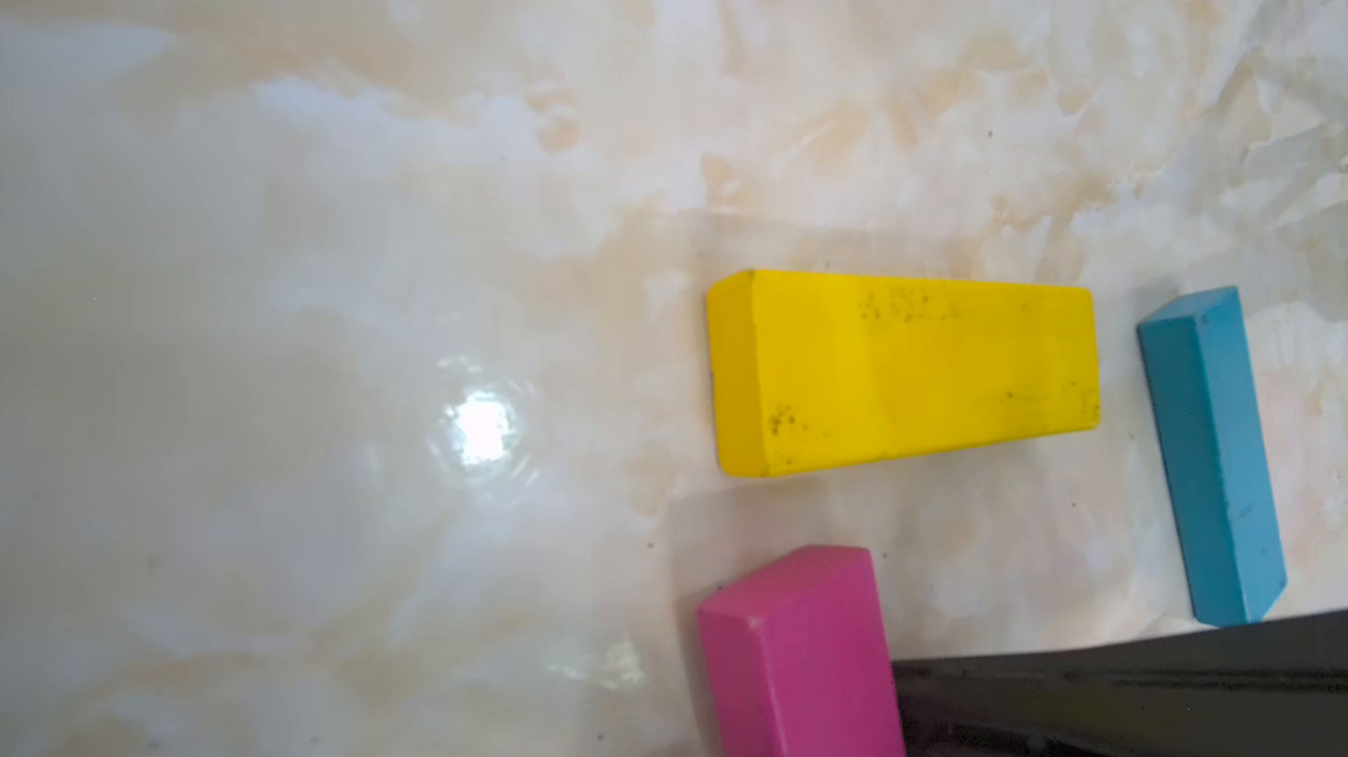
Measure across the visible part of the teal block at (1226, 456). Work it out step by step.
Actual size ≈ 3.0 cm
Endpoints: (1165, 467), (1265, 450)
Apparent size = sqrt((1265 - 1165)^2 + (467 - 450)^2) = 101 px
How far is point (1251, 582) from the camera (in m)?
0.182
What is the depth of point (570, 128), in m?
0.094
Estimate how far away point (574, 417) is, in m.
0.094
